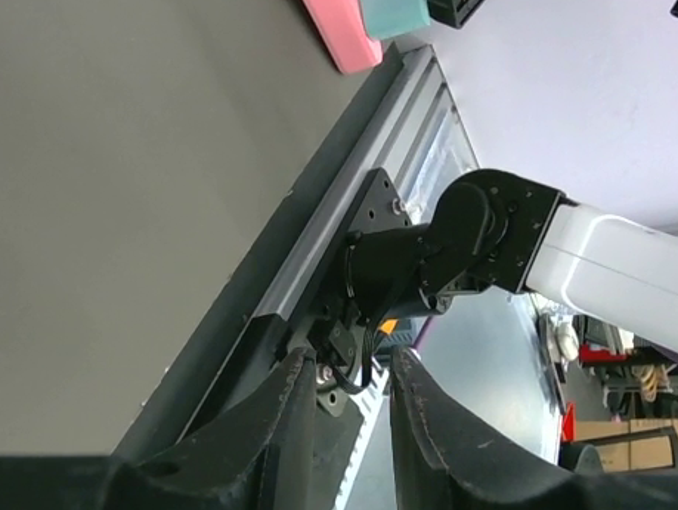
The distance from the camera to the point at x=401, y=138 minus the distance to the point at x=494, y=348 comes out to -0.16 m.
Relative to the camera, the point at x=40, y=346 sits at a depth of 0.23 m.
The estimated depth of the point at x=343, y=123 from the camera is 0.46 m.
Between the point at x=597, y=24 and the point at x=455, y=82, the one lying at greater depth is the point at x=455, y=82.
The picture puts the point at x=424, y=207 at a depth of 0.54 m.
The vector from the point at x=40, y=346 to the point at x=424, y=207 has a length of 0.38 m.
